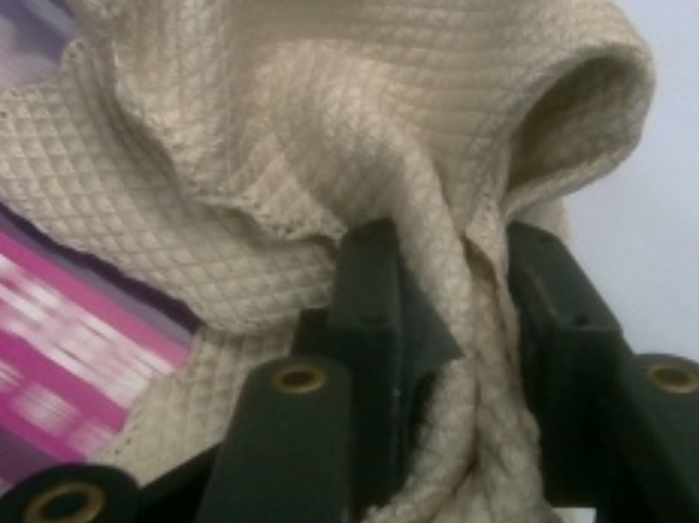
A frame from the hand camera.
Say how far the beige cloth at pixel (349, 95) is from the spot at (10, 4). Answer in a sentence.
The actual distance between the beige cloth at pixel (349, 95) and the spot at (10, 4) is close to 74 millimeters.
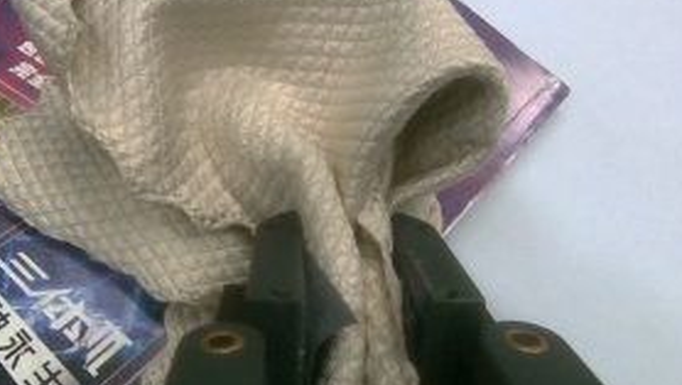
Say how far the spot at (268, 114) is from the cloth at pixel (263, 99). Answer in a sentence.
The actual distance between the spot at (268, 114) and the cloth at pixel (263, 99) is close to 4 millimeters.
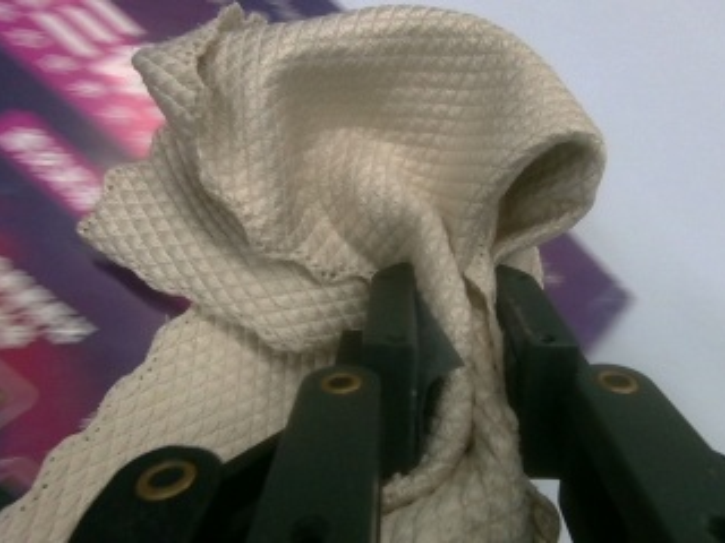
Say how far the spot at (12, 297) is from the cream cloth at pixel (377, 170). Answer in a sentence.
The actual distance between the spot at (12, 297) and the cream cloth at pixel (377, 170) is close to 77 millimeters.
